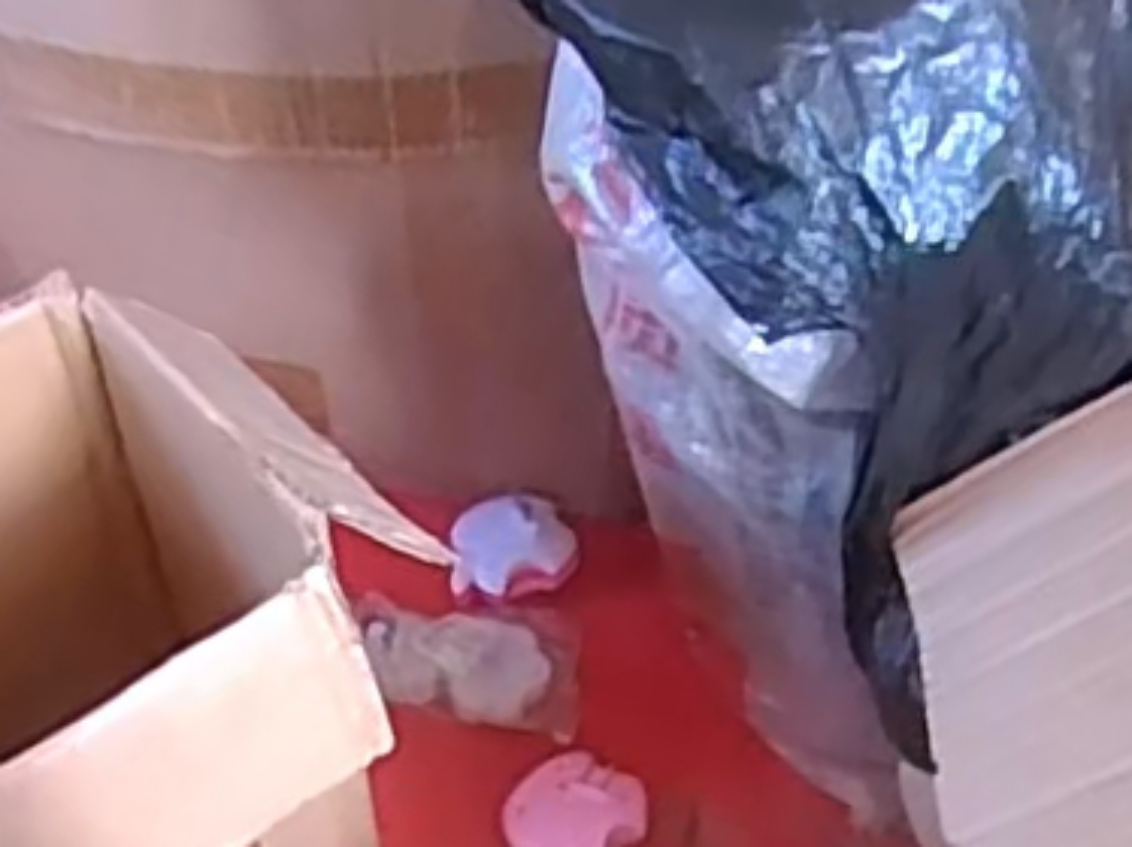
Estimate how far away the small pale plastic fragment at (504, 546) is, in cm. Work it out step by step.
Edge pixels: (446, 542), (579, 542)
True span ≈ 7.9 cm
Span in pixels = 579 − 446 = 133 px
Focal length ≈ 1730 px
Depth = focal length × true span ÷ span in pixels = 1730 × 7.9 ÷ 133 = 102.8 cm
